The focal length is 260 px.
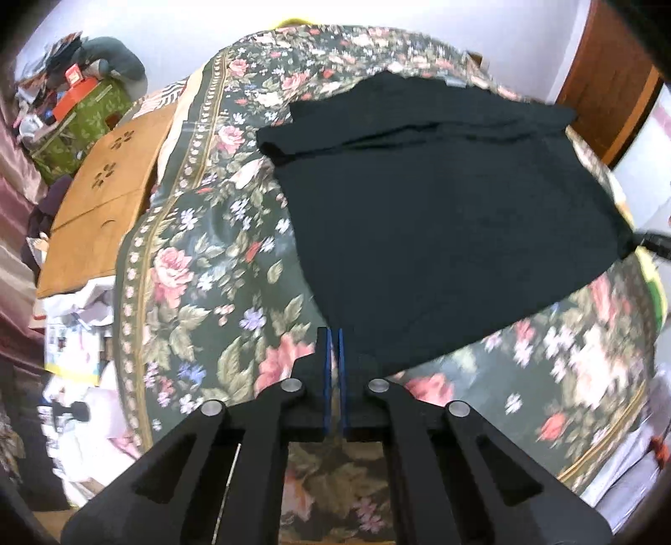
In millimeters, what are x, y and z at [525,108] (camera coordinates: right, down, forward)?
(248, -213, 217)

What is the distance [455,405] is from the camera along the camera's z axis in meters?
0.07

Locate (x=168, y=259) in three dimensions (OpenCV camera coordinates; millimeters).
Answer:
(-160, -11, 208)

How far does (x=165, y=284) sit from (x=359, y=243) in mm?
179

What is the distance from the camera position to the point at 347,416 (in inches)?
2.74

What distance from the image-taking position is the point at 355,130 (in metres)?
0.21

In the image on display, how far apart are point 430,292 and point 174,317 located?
8.05 inches

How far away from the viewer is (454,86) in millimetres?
235

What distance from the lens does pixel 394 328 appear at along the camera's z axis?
0.13m

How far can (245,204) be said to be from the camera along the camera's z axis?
23.6 centimetres

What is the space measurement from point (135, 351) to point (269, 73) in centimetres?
56.6

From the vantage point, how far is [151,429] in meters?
0.15

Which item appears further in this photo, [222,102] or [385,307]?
[222,102]

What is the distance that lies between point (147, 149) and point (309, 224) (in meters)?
0.47

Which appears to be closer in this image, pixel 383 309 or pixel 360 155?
pixel 383 309

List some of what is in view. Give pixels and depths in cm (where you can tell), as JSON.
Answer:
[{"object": "green box", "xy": [80, 122]}, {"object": "black garment", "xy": [440, 201], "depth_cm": 16.1}, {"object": "floral bedspread", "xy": [210, 260], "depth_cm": 21.6}, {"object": "wooden board", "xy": [105, 189]}]

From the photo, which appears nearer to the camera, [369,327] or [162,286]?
[369,327]

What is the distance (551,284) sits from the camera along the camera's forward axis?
11.9 centimetres
